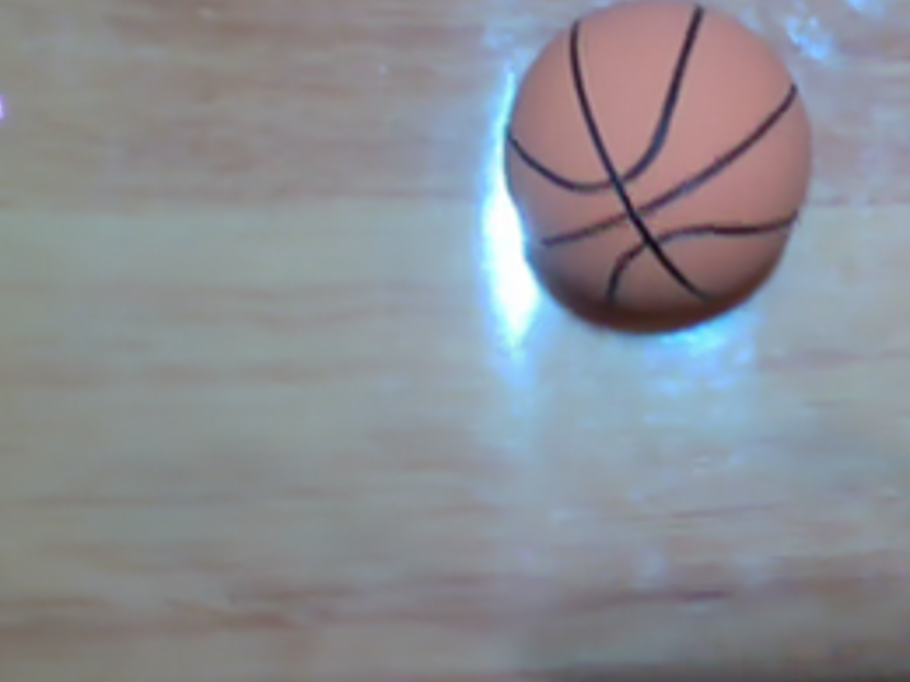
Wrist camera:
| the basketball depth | 11.2 inches |
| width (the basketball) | 2.3 inches |
